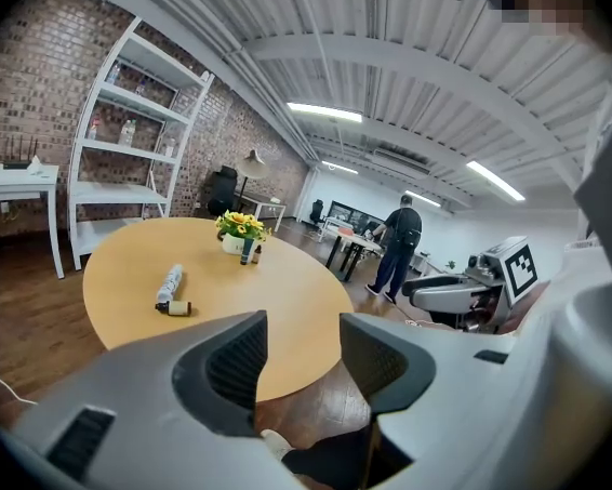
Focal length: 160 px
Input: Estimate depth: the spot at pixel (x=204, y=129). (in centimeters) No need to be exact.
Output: about 187cm
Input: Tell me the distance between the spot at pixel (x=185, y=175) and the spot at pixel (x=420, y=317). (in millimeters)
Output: about 4400mm
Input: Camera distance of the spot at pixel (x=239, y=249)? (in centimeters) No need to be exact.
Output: about 67cm
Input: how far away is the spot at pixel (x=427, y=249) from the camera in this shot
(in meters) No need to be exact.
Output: about 5.06m
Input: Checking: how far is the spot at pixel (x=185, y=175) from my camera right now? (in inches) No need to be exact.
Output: about 78in
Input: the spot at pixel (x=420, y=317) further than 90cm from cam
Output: yes
